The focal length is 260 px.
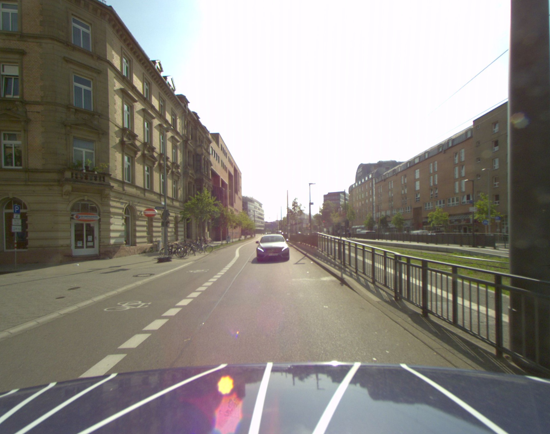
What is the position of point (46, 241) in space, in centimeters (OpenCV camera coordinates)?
(-1284, 141, 1429)

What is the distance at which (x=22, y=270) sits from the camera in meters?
12.8

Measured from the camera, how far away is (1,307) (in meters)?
6.19

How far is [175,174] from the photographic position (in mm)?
27239

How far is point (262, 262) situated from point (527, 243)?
12.2 meters

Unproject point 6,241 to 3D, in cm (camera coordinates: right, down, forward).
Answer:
(-1532, 144, 1444)

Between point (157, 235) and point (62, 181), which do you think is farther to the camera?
point (157, 235)

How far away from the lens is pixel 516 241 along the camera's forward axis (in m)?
2.70

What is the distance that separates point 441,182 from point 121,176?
57174mm

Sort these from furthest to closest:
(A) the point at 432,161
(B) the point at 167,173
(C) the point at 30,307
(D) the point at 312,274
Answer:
(A) the point at 432,161 → (B) the point at 167,173 → (D) the point at 312,274 → (C) the point at 30,307

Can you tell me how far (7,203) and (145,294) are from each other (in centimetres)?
1361

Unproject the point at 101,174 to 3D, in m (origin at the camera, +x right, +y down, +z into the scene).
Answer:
(-10.37, -2.46, 15.52)

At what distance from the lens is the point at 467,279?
28.6 ft

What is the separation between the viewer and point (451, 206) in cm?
5063

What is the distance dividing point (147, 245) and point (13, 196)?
28.5 ft

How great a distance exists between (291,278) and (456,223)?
51560 mm

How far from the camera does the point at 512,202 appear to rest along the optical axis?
278 centimetres

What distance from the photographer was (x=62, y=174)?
14.6 meters

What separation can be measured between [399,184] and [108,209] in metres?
71.8

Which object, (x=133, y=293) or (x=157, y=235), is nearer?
(x=133, y=293)

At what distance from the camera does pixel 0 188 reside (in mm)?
14053

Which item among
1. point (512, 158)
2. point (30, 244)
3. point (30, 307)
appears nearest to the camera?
point (512, 158)

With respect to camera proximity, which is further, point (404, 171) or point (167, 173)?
point (404, 171)
